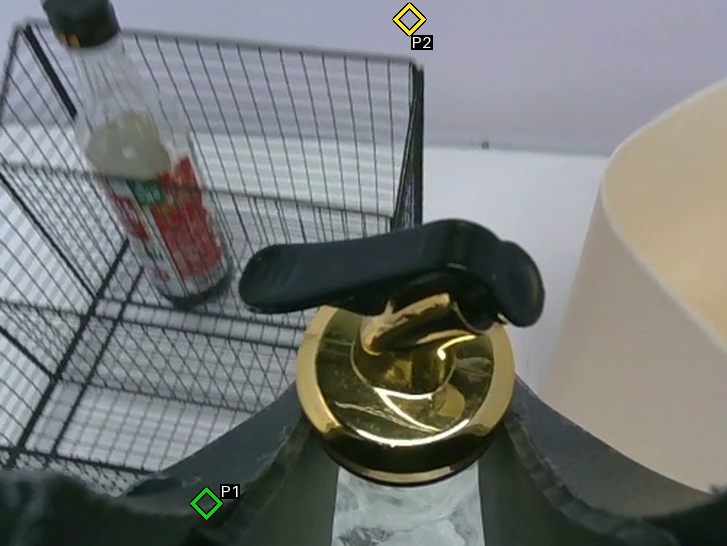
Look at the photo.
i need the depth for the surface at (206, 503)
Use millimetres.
Approximately 64 millimeters
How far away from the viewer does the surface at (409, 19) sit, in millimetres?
Approximately 572 millimeters
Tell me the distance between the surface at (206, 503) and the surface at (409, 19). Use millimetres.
Approximately 571 millimeters
